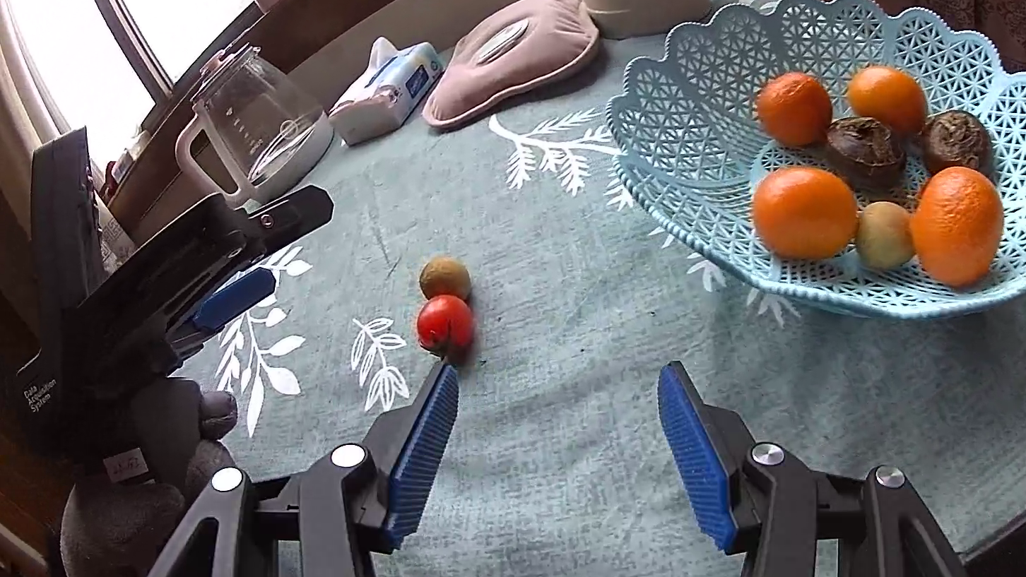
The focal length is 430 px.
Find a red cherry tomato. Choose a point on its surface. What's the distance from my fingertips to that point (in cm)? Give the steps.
Where the fingertips would meet: at (557, 383), depth ≈ 12.9 cm
Red cherry tomato: at (446, 317), depth ≈ 18.7 cm
Ahead = object depth − fingertip depth = 18.7 − 12.9 = 5.8 cm
Right of the fingertips ≈ -4.8 cm
Down from the fingertips ≈ -1.3 cm
Total distance = √(ahead² + right² + down²) = √(5.8² + (-4.8)² + (-1.3)²) = 7.6 cm
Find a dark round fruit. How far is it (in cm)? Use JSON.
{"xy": [863, 151], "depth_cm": 14.6}
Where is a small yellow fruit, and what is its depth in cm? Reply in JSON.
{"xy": [882, 241], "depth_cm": 12.3}
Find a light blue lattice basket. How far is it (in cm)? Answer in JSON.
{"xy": [694, 157], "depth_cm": 19.8}
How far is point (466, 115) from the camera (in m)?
0.342
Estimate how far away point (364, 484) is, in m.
0.069
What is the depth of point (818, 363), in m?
0.129
